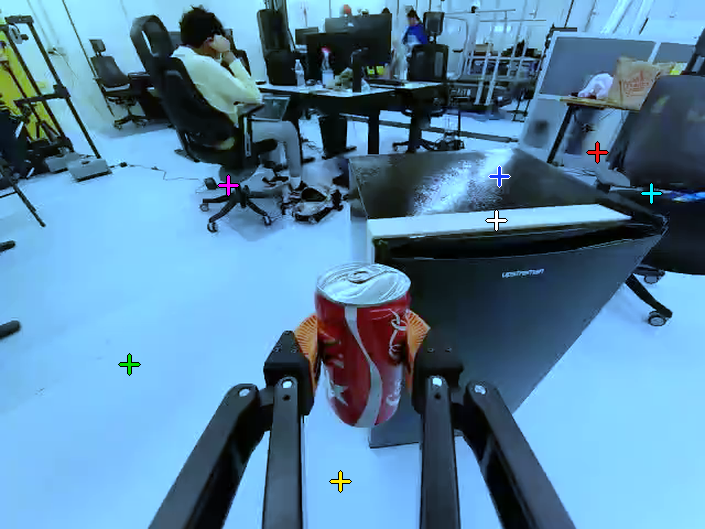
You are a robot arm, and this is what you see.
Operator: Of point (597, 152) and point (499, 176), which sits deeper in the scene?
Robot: point (597, 152)
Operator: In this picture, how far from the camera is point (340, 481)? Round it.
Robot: 80 cm
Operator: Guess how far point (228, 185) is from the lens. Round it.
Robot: 259 cm
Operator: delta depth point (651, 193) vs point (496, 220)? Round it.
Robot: 82 cm
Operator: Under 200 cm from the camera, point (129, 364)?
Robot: yes
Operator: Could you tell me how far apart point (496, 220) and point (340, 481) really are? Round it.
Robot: 86 cm
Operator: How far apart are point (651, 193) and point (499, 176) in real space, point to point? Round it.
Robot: 131 cm
